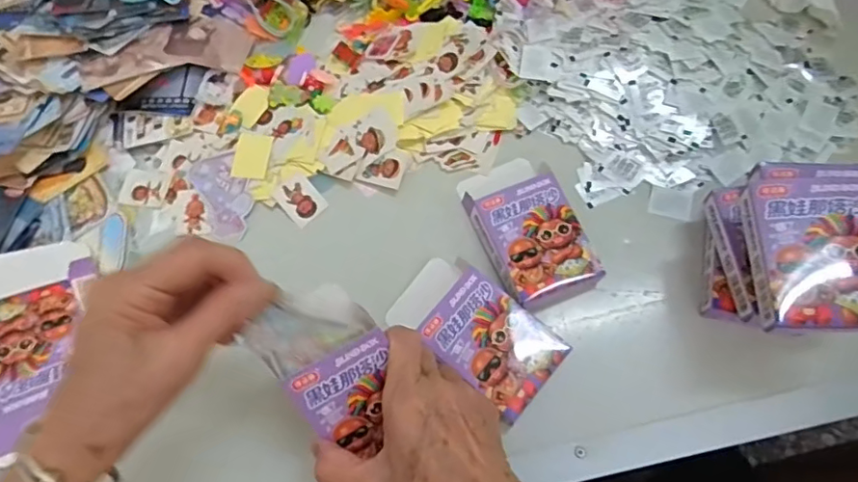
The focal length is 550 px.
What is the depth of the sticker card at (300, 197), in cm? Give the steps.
Endpoints: (283, 181), (314, 219)
Physical span ~ 4.0 cm
Span in pixels = sqrt((314 - 283)**2 + (219 - 181)**2) = 49 px
Depth = focal length * physical span / span in pixels = 550 * 4.0 / 49 = 44.9 cm
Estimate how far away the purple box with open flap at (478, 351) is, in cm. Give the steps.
Endpoints: (413, 279), (541, 387)
Physical span ~ 12.0 cm
Span in pixels = sqrt((541 - 413)**2 + (387 - 279)**2) = 167 px
Depth = focal length * physical span / span in pixels = 550 * 12.0 / 167 = 39.5 cm
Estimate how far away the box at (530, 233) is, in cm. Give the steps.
Endpoints: (498, 166), (565, 299)
Physical span ~ 11.3 cm
Span in pixels = sqrt((565 - 498)**2 + (299 - 166)**2) = 149 px
Depth = focal length * physical span / span in pixels = 550 * 11.3 / 149 = 41.7 cm
